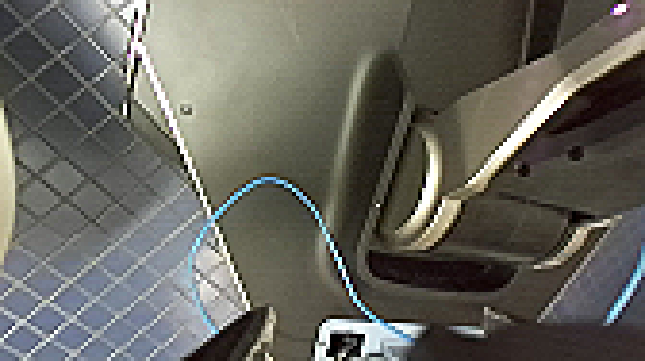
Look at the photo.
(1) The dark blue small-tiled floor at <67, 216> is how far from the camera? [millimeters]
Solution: 553 millimeters.
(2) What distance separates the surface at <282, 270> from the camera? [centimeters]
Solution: The depth is 32.1 centimeters.
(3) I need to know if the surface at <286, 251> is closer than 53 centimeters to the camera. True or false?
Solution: true
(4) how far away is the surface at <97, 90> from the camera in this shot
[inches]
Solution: I'd estimate 20.9 inches.
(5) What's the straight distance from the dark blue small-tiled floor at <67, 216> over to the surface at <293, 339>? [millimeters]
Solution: 452 millimeters
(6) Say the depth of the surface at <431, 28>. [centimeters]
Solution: Estimated at 39.4 centimeters.
